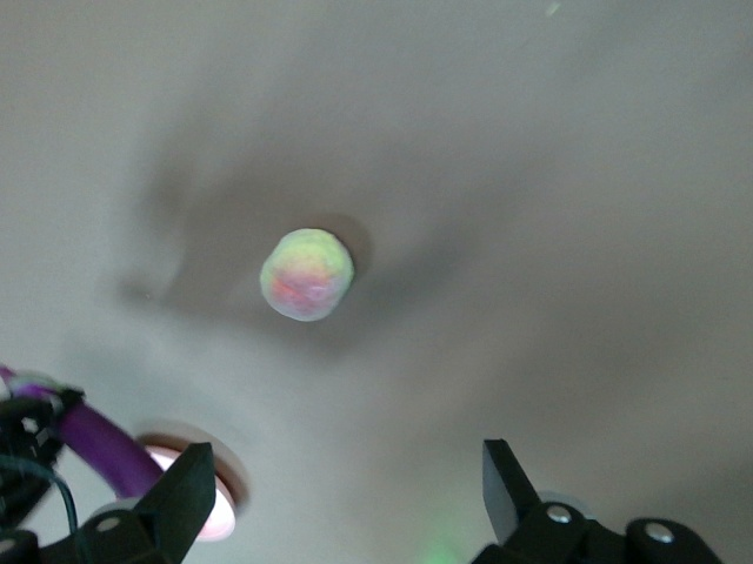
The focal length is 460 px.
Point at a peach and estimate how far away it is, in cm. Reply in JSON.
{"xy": [307, 273], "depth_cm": 36.1}
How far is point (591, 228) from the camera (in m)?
0.351
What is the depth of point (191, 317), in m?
0.487
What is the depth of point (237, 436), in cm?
57.3
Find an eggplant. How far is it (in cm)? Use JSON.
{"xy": [101, 445], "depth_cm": 39.6}
